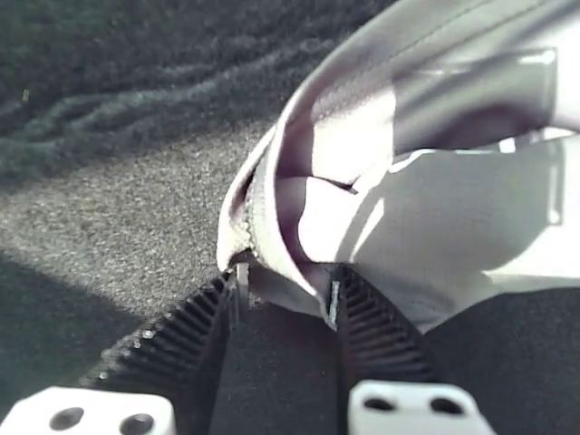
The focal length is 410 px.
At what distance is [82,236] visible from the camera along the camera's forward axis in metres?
0.14

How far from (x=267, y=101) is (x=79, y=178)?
2.55 inches

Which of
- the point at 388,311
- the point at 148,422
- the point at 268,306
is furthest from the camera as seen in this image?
the point at 268,306

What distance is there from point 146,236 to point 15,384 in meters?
0.11

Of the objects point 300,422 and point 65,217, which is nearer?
point 65,217

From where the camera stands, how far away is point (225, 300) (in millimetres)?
115

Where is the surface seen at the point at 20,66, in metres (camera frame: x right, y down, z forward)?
(-0.071, -0.040, 0.112)

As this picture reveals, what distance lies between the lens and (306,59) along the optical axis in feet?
0.38

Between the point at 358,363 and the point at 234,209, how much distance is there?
6.3 cm

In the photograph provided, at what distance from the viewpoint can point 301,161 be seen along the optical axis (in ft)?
0.42

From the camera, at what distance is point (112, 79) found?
0.380 feet

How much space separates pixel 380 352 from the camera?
0.300 feet

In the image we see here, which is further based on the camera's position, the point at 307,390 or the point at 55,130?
the point at 307,390

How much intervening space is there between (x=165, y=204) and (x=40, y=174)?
39 millimetres

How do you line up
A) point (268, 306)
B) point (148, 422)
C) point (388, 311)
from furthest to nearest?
point (268, 306) > point (388, 311) > point (148, 422)

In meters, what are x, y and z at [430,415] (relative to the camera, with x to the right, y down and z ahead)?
(0.026, 0.036, 0.073)

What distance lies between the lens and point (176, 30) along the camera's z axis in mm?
110

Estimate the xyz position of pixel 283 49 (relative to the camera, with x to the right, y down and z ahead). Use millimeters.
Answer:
(1, -45, 115)

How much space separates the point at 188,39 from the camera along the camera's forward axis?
0.366 ft

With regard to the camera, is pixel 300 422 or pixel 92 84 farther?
pixel 300 422

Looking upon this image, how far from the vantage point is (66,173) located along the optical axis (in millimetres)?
130

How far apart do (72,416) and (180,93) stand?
8.4 centimetres

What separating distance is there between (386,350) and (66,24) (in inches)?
4.47
